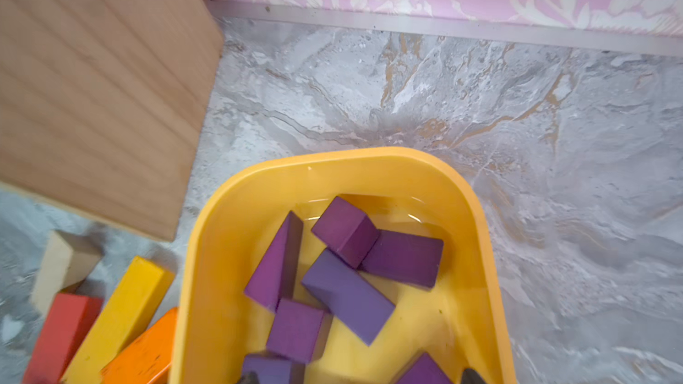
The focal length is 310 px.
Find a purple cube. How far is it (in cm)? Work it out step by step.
Position in the image: (334, 283)
Endpoints: (312, 265), (382, 326)
Size in the image = sqrt((382 - 312)^2 + (326 - 265)^2) = 93 px
True size ≈ 5.9 cm
Depth = focal length * true size / size in the image = 310 * 5.9 / 93 = 19.7 cm
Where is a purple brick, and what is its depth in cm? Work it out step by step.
Position in the image: (273, 279)
Endpoints: (260, 304), (302, 232)
Size in the image = sqrt((302 - 260)^2 + (304 - 232)^2) = 83 px
True size ≈ 5.6 cm
Depth = focal length * true size / size in the image = 310 * 5.6 / 83 = 20.9 cm
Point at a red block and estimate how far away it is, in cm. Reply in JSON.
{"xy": [74, 310], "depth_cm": 22.8}
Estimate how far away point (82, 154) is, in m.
0.176
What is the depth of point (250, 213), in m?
0.206
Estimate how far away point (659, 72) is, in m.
0.241
